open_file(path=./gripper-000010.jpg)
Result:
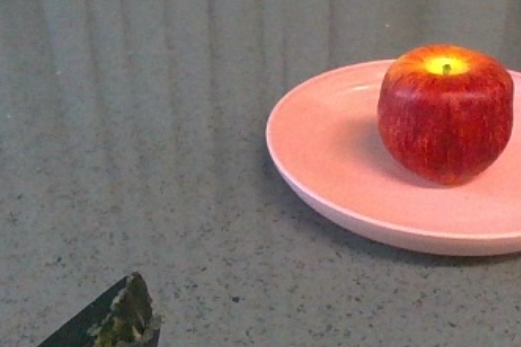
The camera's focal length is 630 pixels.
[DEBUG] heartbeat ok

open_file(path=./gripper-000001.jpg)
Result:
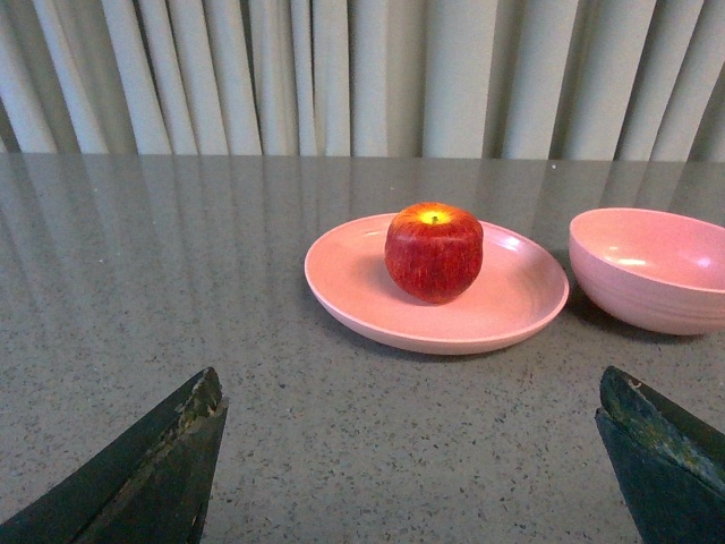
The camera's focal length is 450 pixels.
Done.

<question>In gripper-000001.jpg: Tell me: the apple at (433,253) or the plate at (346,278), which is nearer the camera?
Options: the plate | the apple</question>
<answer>the apple</answer>
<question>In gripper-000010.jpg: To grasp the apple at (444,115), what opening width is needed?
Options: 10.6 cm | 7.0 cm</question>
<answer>7.0 cm</answer>
